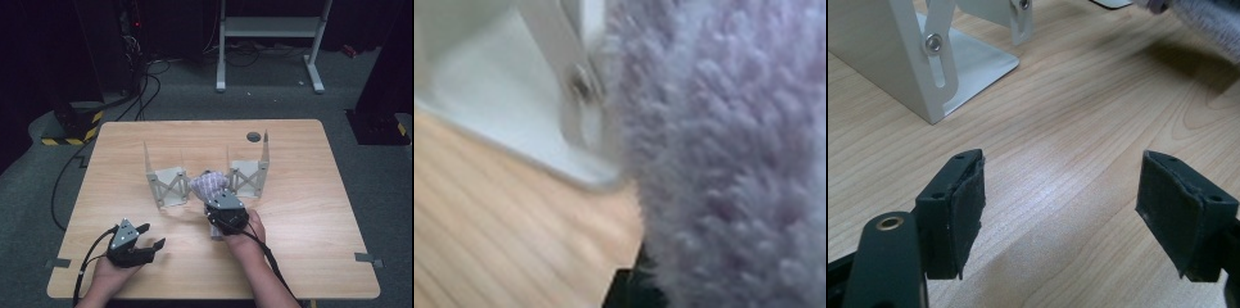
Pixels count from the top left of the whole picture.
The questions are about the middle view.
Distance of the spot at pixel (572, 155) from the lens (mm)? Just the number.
219
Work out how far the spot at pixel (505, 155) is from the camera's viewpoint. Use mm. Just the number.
219
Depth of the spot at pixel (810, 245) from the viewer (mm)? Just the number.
53
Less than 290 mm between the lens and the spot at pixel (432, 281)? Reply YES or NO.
YES.
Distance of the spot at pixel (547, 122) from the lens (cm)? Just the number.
23.2
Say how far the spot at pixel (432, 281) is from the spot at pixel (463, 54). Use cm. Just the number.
10.3
